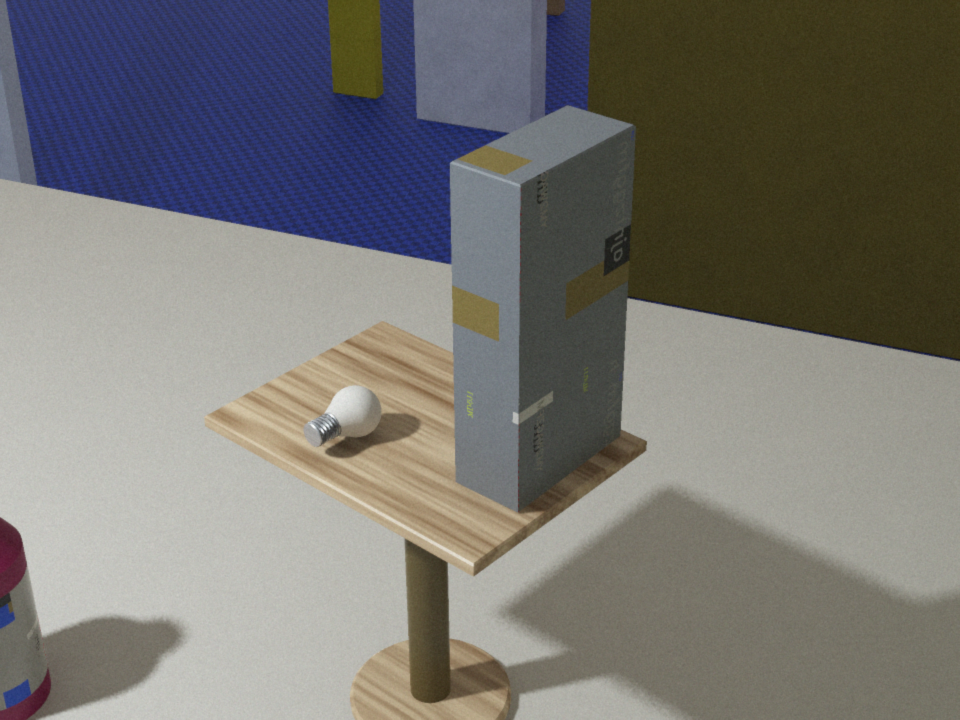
[INFO] more remote of pixel (38, 550) and the box near (539, 301): pixel (38, 550)
[INFO] nearest to cam (pixel (842, 406)|the bulb near (345, 416)): the bulb near (345, 416)
[INFO] range to pixel (397, 684): 35.9 inches
[INFO] estimated 3D distance, pixel (806, 502) to the box near (539, 301): 17.7 inches
[INFO] pixel (646, 313) z distance from camera: 51.5 inches
[INFO] pixel (806, 502) z distance from camera: 42.4 inches
